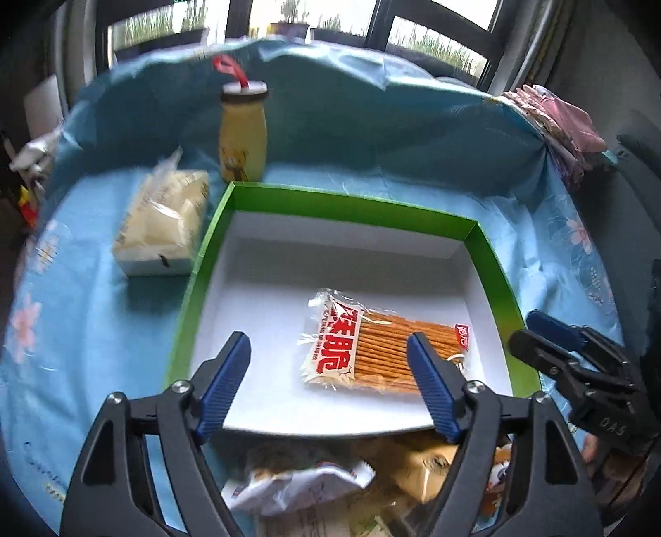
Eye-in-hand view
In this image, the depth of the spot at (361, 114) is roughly 376 millimetres.
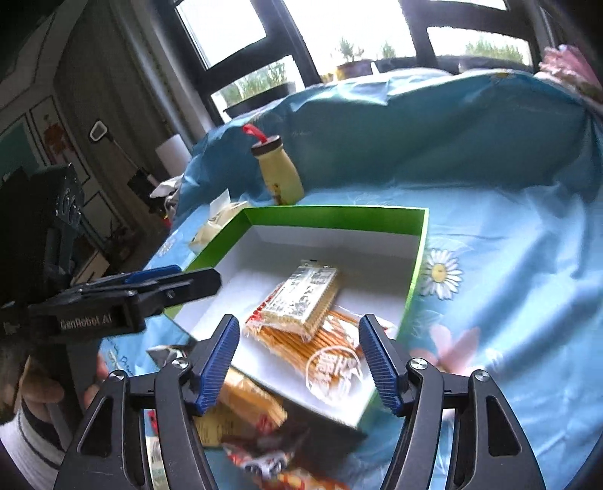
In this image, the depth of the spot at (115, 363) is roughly 296 millimetres.
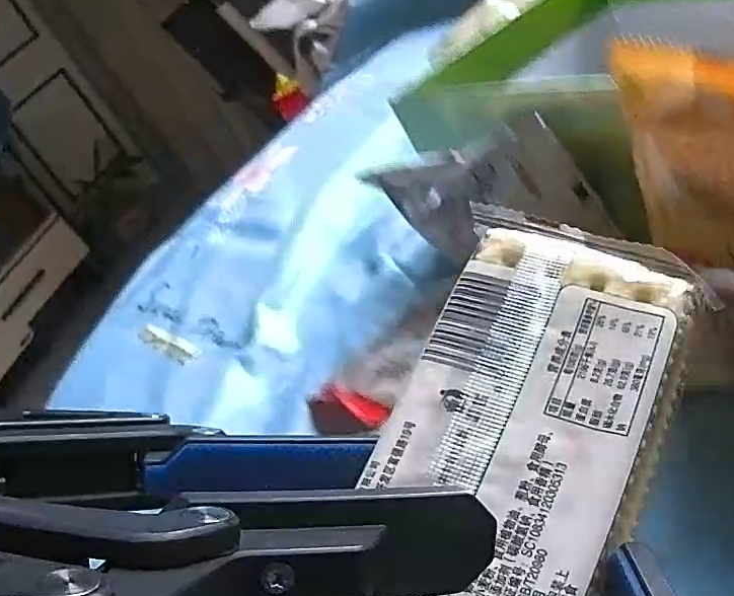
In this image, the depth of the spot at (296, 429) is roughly 255 millimetres.
